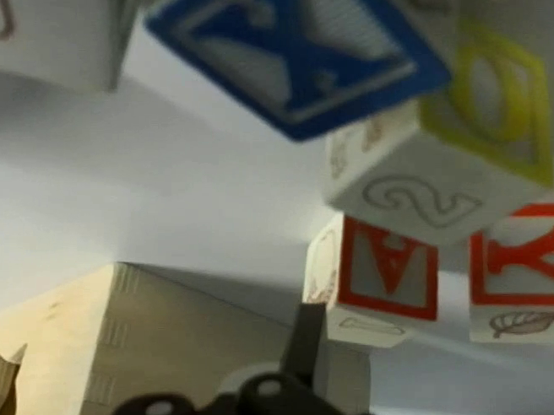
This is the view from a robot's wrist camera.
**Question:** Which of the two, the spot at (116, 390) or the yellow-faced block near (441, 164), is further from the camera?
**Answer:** spot at (116, 390)

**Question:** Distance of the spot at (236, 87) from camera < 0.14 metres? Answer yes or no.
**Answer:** Yes

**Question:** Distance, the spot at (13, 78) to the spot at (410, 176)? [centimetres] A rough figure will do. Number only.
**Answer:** 9

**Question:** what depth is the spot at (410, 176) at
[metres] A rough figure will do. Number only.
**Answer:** 0.10

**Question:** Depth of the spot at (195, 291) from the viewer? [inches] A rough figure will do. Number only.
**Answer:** 10

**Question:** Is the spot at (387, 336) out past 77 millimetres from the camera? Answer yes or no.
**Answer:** Yes

